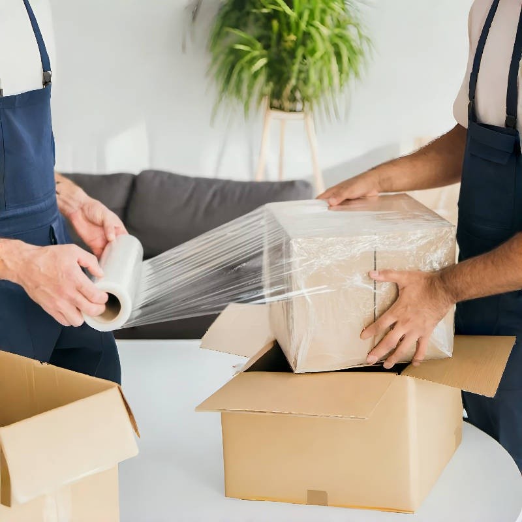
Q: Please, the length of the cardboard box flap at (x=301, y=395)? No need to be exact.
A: It's about 28 cm long.
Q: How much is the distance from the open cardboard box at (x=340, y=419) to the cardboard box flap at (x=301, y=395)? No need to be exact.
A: It's about 7 cm.
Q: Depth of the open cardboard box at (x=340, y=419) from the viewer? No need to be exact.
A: 164 cm from the camera.
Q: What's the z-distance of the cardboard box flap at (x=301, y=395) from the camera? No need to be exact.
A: It's about 164 cm away.
